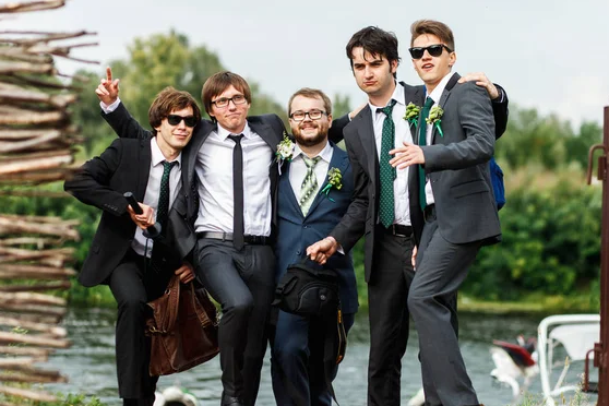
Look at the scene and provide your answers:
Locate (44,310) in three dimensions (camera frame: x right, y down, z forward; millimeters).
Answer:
(-774, 320, 3500)

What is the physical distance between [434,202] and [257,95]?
47.8 meters

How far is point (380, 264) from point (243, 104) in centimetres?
108

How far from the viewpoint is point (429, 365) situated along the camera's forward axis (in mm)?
5071

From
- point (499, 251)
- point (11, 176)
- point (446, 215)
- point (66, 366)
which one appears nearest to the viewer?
point (11, 176)

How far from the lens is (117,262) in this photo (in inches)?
233

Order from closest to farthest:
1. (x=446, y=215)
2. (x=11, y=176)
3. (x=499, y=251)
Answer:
(x=11, y=176) < (x=446, y=215) < (x=499, y=251)

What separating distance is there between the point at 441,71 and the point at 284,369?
1771 mm

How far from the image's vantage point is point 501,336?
84.7ft

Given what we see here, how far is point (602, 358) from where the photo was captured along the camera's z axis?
14.7 ft

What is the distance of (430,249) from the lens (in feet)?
16.9

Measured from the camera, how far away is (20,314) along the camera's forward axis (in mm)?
3513

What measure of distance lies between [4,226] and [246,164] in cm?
270

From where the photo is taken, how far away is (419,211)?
221 inches

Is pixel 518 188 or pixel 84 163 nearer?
pixel 84 163

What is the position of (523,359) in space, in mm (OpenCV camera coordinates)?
(3277, 2346, 17613)

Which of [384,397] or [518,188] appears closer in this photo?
[384,397]

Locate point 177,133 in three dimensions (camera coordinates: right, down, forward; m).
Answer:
(-0.64, -0.35, 5.96)

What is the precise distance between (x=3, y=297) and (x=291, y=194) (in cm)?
280

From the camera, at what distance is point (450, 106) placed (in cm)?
520

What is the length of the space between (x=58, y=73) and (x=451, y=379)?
234cm

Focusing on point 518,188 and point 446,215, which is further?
point 518,188

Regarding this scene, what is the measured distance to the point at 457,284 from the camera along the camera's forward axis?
512 centimetres
